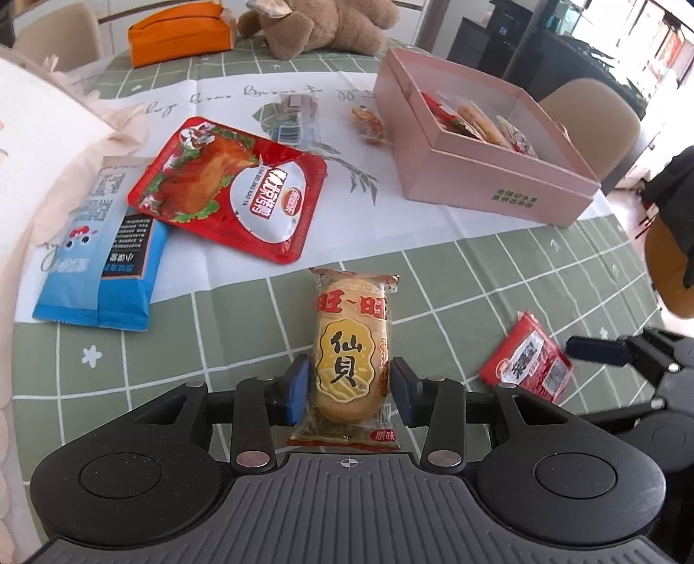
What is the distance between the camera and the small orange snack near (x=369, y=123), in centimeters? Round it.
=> 27 cm.
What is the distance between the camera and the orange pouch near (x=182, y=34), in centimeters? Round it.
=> 30 cm.
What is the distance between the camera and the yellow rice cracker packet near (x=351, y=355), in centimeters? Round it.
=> 14 cm.
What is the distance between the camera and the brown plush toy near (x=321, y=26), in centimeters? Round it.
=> 34 cm.
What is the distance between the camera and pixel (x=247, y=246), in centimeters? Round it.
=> 19 cm.
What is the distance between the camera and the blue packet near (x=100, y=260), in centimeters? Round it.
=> 15 cm.
